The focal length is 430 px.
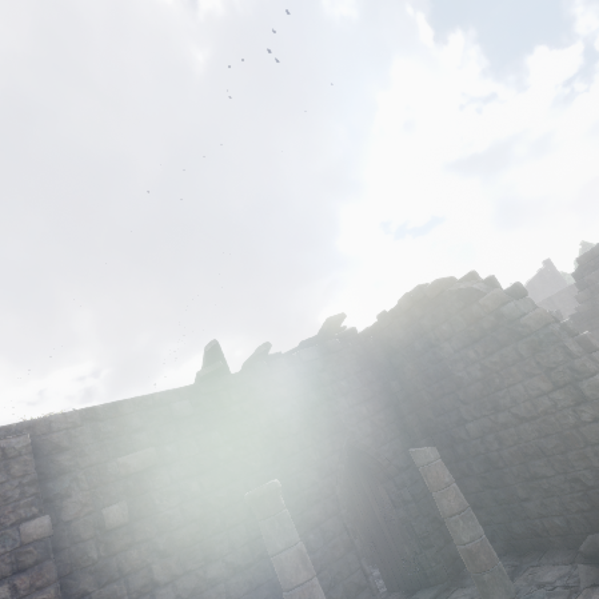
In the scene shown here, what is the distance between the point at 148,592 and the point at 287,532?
337cm

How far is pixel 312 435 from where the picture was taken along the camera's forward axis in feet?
34.4

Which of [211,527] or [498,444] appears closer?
[211,527]

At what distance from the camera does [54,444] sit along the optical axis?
26.1ft

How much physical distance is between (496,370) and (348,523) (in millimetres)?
5005

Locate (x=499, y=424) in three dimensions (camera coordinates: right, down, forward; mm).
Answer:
(4747, 3021, 9719)

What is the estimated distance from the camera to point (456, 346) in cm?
1053

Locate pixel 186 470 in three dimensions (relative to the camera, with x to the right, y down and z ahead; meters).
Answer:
(-2.37, 3.64, 8.76)

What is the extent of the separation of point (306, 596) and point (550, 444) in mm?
6287

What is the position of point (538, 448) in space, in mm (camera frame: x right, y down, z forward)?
(5302, 3358, 9027)

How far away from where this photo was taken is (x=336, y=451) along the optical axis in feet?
34.6

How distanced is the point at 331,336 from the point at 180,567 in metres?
7.44

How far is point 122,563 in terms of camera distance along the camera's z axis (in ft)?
24.2

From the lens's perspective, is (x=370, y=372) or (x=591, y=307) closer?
(x=370, y=372)

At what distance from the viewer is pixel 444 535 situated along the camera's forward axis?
34.4ft

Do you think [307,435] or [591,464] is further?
[307,435]

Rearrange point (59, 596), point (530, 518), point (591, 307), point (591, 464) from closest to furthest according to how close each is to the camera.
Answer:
point (59, 596), point (591, 464), point (530, 518), point (591, 307)

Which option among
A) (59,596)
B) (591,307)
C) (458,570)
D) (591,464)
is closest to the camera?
(59,596)

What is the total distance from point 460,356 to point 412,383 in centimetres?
191

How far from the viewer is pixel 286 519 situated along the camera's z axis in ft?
20.1

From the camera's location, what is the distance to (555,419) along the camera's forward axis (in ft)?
28.5

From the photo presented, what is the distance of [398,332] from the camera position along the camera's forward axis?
12146mm

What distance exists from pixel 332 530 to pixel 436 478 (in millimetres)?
3102
